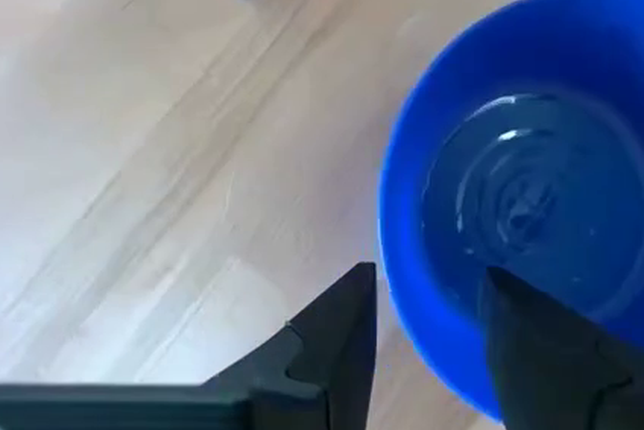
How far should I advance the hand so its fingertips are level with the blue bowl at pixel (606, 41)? Approx. 0.058 m.
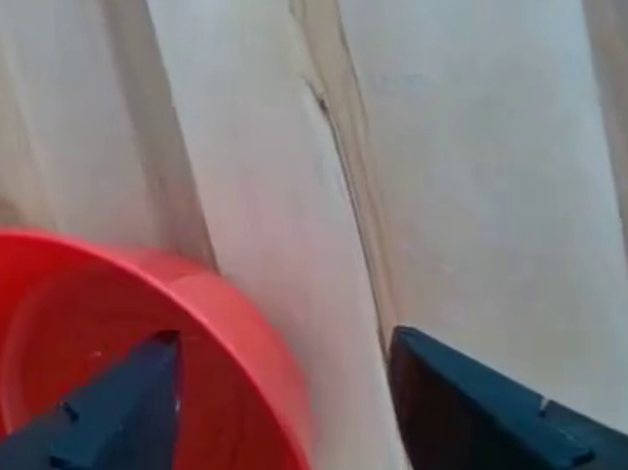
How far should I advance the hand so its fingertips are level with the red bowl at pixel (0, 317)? Approx. 0.035 m.
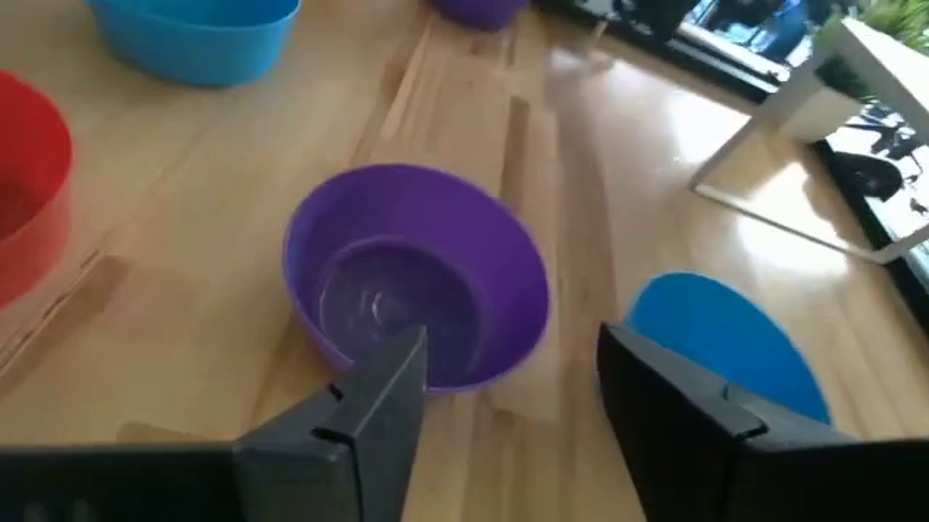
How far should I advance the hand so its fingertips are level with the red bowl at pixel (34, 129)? Approx. 0.103 m.
